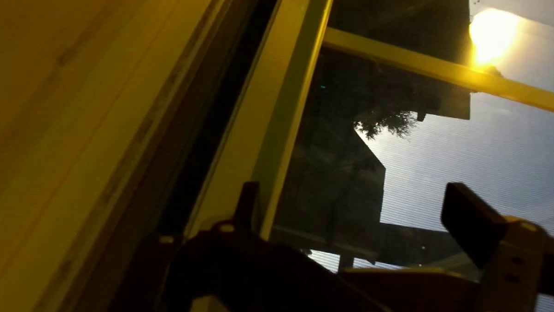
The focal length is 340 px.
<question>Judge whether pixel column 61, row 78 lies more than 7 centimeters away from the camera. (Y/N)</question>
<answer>Y</answer>
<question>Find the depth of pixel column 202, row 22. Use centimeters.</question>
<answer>22 centimeters</answer>
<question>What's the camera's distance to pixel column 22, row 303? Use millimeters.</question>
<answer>130 millimeters</answer>
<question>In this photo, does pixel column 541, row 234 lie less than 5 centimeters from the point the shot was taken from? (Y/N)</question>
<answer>N</answer>
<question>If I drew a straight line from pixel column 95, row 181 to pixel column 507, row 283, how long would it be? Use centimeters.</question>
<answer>16 centimeters</answer>
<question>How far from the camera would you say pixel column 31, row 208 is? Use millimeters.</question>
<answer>137 millimeters</answer>
